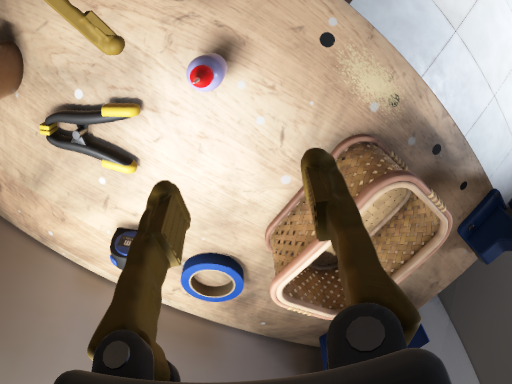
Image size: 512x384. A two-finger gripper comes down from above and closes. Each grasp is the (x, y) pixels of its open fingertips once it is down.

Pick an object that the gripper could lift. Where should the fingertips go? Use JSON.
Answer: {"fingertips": [[88, 100], [99, 162]]}

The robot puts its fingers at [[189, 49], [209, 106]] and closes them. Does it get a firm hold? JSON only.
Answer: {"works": true}

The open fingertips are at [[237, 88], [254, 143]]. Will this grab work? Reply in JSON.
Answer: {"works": false, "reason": "misses"}

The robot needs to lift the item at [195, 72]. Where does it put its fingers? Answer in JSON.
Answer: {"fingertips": [[188, 62], [213, 91]]}

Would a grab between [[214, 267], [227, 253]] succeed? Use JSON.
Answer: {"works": true}

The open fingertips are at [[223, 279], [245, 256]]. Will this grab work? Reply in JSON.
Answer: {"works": true}

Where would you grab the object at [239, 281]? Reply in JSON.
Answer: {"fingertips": [[176, 271], [199, 274]]}

